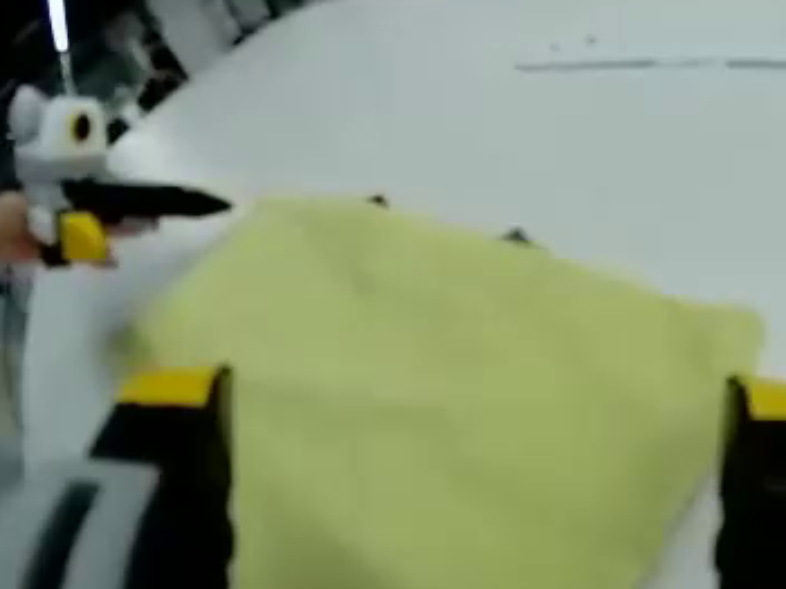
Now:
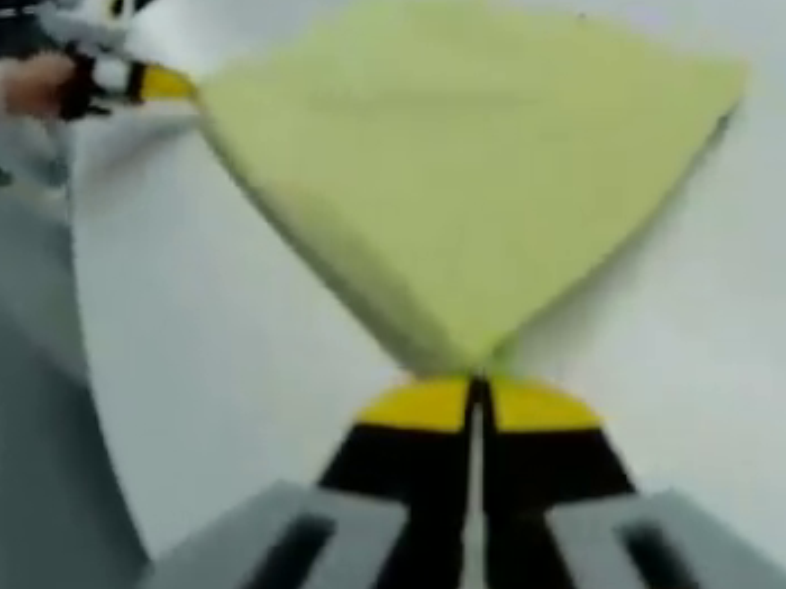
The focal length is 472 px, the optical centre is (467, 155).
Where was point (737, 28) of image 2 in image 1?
[712, 234]
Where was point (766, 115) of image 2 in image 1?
hidden
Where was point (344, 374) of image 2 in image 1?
out of view
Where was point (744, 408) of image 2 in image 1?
out of view
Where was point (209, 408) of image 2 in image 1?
out of view
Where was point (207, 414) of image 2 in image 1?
out of view
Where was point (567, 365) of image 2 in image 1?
out of view
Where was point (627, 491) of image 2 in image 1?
on the gripper
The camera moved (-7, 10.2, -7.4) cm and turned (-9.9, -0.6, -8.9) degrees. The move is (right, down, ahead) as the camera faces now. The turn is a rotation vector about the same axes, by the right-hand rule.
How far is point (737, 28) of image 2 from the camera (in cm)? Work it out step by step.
Match in image 1: (712, 234)
Lens distortion: too large to triangulate
Depth ≈ 26.3 cm
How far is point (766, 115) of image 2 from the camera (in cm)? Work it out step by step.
Match in image 1: hidden, so can't triangulate
Depth ≈ 19.8 cm
